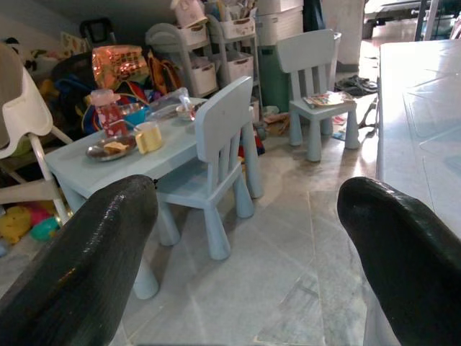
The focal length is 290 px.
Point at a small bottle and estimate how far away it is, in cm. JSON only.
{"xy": [104, 100], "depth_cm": 102.6}
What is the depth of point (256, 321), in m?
0.90
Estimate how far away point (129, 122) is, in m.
1.13
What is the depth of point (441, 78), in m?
0.46
